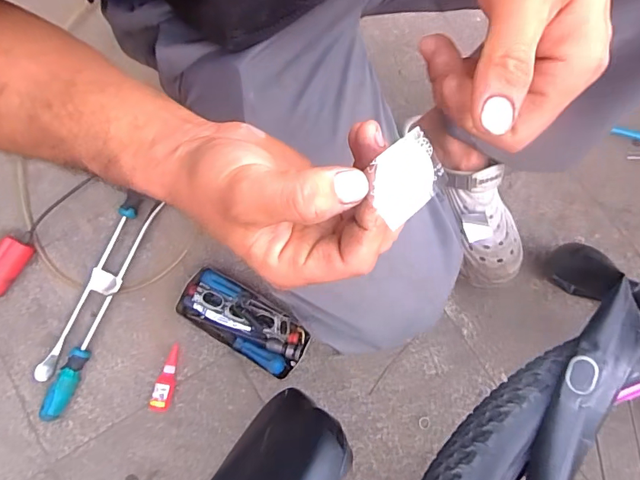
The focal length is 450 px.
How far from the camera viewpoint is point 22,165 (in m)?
0.74

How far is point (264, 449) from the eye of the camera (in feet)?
1.28

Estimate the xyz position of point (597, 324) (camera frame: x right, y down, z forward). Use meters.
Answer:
(0.267, 0.081, 0.432)

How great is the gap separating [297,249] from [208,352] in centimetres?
49.6

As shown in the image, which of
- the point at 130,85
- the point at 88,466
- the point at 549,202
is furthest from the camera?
the point at 549,202

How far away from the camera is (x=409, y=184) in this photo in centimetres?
21.8

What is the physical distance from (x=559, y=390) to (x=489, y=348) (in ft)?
0.87

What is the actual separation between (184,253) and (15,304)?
263 mm

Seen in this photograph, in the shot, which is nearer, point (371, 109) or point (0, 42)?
point (0, 42)

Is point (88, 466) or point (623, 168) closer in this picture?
point (88, 466)

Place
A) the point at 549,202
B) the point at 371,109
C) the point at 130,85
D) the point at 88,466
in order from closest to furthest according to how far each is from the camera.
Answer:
the point at 130,85 < the point at 371,109 < the point at 88,466 < the point at 549,202

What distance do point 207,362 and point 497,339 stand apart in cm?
43.5

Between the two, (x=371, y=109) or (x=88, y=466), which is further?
(x=88, y=466)

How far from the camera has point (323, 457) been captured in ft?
1.12

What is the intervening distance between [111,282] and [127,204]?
0.12 metres

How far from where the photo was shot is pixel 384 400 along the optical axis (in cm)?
65.6

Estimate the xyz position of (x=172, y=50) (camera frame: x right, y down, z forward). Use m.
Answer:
(-0.125, -0.161, 0.385)

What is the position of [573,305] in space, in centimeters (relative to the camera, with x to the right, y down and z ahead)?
(38.6, 9.9, 68.4)

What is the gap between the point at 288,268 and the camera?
236mm

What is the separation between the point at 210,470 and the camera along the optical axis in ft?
2.11

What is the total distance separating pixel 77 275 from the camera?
703 millimetres

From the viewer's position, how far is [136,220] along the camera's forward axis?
71.5cm

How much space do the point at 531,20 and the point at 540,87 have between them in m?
0.03
